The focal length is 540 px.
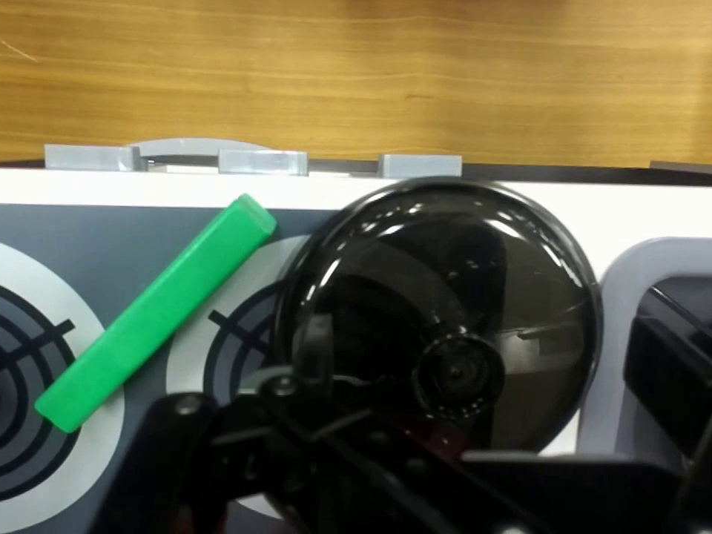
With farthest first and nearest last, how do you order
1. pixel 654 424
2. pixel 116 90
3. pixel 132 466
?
pixel 116 90
pixel 654 424
pixel 132 466

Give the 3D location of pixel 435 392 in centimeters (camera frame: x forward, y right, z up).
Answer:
(17.6, 2.6, -4.1)

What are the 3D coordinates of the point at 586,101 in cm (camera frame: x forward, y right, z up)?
(69.8, 30.1, 21.7)

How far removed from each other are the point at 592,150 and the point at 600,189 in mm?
580

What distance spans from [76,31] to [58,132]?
0.397ft

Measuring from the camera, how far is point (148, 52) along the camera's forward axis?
2.165 feet

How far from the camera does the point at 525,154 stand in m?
0.713

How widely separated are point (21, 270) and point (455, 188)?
15.0cm

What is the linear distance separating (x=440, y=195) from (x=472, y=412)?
7.3 centimetres

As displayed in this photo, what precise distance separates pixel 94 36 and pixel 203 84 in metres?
0.129

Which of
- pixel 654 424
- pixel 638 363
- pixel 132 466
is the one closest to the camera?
pixel 132 466

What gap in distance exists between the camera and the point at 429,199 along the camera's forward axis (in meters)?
0.185

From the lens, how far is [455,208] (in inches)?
7.27

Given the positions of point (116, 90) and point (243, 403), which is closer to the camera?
point (243, 403)

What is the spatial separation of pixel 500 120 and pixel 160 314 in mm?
617

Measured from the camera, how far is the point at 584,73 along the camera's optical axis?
27.16 inches

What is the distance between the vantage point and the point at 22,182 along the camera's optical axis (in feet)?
0.602

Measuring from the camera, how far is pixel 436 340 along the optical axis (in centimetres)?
17.4

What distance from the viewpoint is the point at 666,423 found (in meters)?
0.136

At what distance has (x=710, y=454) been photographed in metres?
0.085

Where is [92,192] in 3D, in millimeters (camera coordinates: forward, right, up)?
(184, -87, 25)

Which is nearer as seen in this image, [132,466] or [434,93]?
[132,466]

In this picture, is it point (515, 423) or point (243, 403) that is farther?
point (515, 423)
